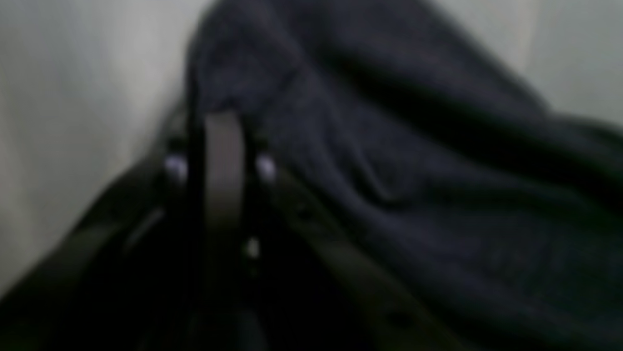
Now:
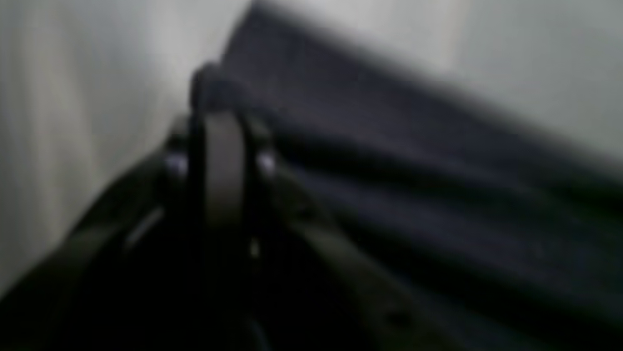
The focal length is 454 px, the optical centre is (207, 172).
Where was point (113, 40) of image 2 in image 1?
[68, 49]
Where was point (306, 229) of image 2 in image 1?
on the gripper
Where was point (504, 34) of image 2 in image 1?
[594, 50]
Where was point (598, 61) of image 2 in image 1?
out of view
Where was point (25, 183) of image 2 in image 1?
out of view
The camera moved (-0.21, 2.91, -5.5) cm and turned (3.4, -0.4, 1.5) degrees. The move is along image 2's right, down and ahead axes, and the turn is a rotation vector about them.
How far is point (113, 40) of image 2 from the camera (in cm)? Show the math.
Same point in image 1: (68, 49)
Lens distortion: small
Without the rotation = (68, 49) rotated by (-3.4, 0.4, -1.5) degrees = (71, 81)
Disparity in x = 71 - 113 = -42 px
Pixels from centre = 71 - 207 = -136 px
Depth = (focal length · move right - pixels from centre · move ahead) / disparity = (454 · (-0.21) - (-136) · (-5.5)) / (-42) = (-95.34 - 748) / (-42) = -843.34 / (-42) = 20.1 cm
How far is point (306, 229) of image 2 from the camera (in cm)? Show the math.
Same point in image 1: it moves with the camera, so can't triangulate
Depth by eye ≈ 8.5 cm
